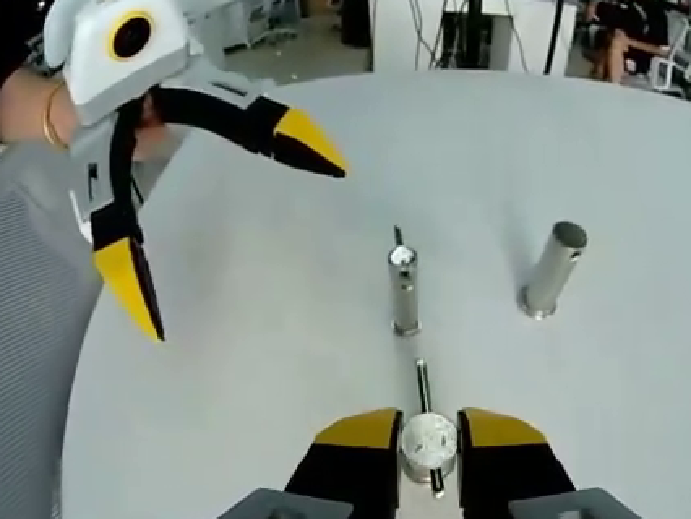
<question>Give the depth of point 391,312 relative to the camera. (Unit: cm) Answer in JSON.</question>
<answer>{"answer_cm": 20.5}</answer>
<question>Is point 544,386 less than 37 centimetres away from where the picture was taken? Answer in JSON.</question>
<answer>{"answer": true}</answer>
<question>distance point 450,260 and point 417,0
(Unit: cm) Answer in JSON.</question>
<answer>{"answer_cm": 181.0}</answer>
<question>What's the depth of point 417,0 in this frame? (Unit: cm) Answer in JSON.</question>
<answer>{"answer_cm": 139.6}</answer>
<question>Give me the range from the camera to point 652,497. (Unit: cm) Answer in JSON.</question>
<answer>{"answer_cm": 9.3}</answer>
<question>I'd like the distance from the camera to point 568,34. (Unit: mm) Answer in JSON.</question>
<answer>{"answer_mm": 1319}</answer>
